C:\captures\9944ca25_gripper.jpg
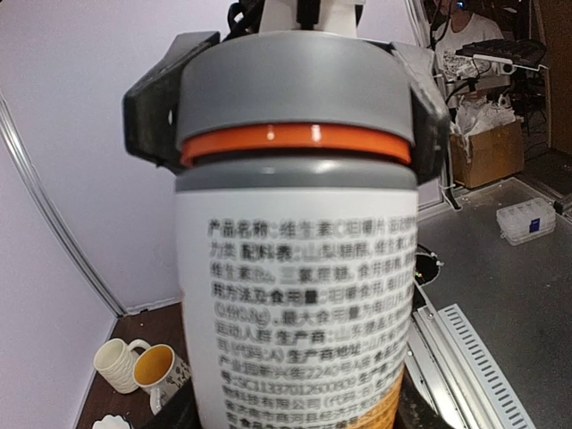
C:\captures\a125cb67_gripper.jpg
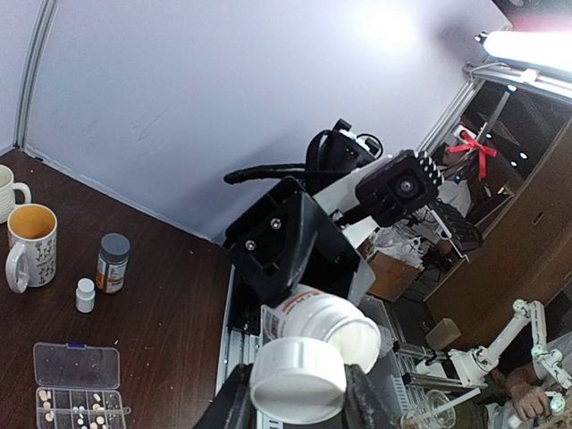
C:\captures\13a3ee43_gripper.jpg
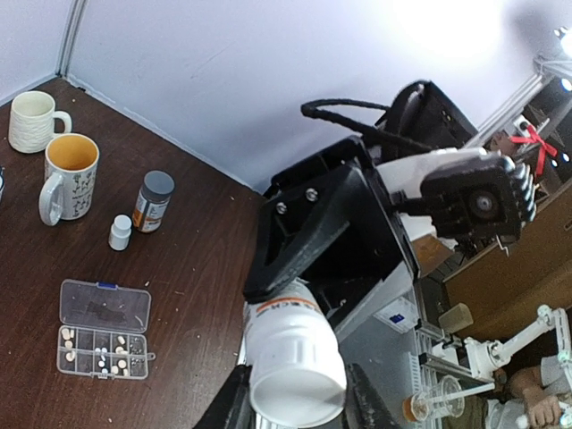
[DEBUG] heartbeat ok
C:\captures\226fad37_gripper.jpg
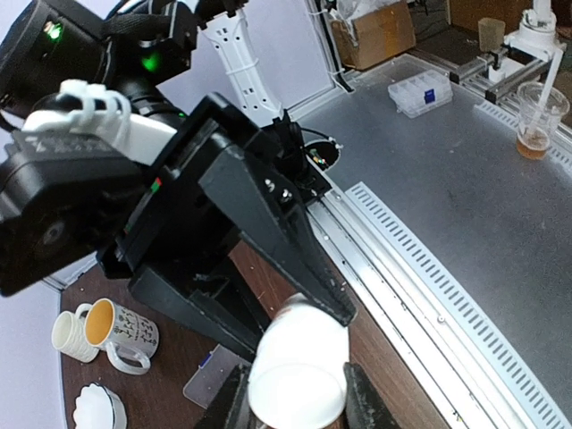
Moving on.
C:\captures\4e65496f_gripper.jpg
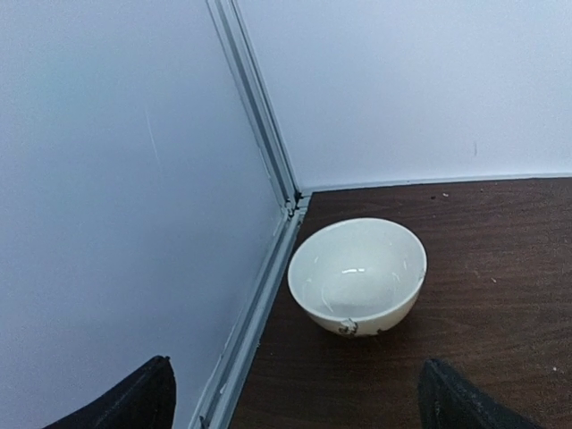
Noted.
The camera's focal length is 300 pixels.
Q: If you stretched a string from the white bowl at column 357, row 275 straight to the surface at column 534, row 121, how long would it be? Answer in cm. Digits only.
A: 35.4
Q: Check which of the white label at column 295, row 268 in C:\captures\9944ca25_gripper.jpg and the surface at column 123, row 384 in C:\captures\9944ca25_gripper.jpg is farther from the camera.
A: surface at column 123, row 384 in C:\captures\9944ca25_gripper.jpg
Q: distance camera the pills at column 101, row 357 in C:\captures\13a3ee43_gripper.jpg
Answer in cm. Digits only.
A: 32.1
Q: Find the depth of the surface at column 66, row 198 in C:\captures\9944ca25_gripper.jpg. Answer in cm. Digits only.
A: 64.8
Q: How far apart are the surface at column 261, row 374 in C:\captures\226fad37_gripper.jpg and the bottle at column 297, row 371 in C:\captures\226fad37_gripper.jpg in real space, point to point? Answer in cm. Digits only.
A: 1.0
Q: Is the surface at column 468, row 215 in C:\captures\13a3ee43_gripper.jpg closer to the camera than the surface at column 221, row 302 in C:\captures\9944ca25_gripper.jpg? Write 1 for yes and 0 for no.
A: 0
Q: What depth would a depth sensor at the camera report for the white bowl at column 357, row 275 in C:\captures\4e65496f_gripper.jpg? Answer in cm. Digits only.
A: 29.3
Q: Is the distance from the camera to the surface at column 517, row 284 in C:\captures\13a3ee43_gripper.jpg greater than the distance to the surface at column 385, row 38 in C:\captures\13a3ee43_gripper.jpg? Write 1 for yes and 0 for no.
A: 1
